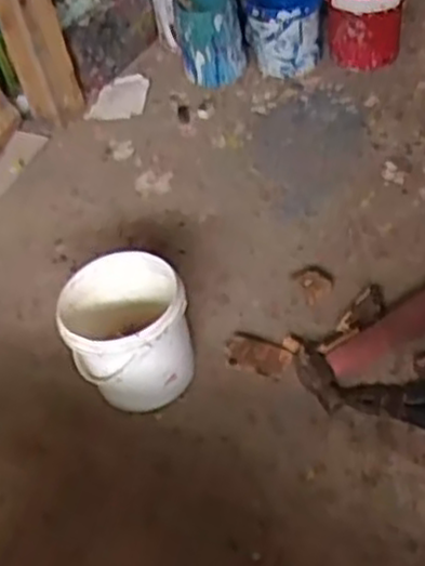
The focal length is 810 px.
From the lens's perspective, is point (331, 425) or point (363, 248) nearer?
point (331, 425)

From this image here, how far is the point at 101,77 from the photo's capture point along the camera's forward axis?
49.10 inches

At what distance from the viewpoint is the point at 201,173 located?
108.6 centimetres

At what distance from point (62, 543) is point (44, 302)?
0.30m

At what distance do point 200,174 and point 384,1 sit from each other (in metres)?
0.35

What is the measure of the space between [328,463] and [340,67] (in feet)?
2.06

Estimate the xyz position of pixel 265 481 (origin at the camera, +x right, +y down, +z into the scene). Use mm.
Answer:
(52, 188, 786)

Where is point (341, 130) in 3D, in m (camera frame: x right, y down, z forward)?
(0.178, -0.211, 1.091)

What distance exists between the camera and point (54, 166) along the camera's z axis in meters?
1.14

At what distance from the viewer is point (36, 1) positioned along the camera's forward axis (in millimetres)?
1072

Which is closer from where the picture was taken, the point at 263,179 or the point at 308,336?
the point at 308,336

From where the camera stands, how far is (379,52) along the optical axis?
1136mm

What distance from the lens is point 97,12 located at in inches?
48.00

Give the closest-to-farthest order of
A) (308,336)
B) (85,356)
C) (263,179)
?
(85,356), (308,336), (263,179)

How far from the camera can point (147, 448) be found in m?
0.83

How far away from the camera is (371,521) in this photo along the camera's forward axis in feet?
2.40

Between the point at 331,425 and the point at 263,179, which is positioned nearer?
the point at 331,425

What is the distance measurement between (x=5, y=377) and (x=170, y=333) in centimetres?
22.3

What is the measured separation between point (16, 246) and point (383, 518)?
0.58 metres

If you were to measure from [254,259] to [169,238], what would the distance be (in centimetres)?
11.4

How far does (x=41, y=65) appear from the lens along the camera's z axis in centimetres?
111.3

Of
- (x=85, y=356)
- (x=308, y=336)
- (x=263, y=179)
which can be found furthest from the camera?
(x=263, y=179)

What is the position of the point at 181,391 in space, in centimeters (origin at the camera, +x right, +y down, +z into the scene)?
(-3.1, 11.1, 85.5)
